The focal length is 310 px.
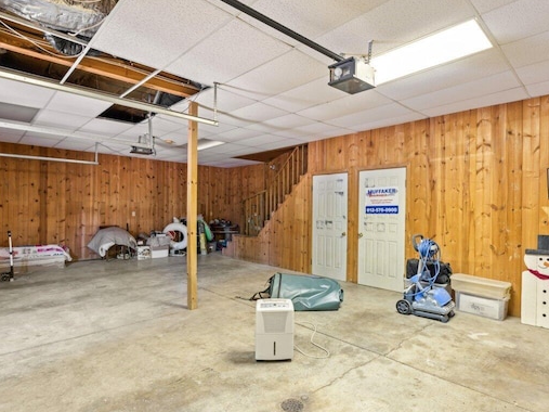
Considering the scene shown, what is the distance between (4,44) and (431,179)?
5.30 metres

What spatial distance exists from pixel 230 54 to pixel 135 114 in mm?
3013

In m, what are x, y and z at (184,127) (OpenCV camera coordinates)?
(-1.58, -1.39, 5.69)

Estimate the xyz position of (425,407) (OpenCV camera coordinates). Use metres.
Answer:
(1.06, 1.41, 2.12)

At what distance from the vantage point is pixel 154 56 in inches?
120

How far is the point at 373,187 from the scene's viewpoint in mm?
5476

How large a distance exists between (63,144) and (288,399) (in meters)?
7.63

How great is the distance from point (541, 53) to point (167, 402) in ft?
14.0

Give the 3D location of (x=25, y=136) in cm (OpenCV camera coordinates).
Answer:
(-495, -139, 657)

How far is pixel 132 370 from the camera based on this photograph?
2.71 metres

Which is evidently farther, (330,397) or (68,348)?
(68,348)

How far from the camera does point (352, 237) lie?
5.78 metres

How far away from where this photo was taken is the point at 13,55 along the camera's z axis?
3593mm

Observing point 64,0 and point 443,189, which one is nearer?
point 64,0

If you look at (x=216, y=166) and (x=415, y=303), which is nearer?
(x=415, y=303)

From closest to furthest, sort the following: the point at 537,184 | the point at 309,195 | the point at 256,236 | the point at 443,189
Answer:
the point at 537,184
the point at 443,189
the point at 309,195
the point at 256,236

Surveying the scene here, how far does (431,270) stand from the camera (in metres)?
4.05

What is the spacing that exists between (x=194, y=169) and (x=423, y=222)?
3.56 meters

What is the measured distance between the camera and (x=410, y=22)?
2.36 meters

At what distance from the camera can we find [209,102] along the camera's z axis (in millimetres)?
4328

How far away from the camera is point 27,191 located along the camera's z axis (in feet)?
24.8

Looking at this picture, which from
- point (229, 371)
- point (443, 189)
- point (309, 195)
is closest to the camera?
point (229, 371)

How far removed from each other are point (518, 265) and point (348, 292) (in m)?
2.39
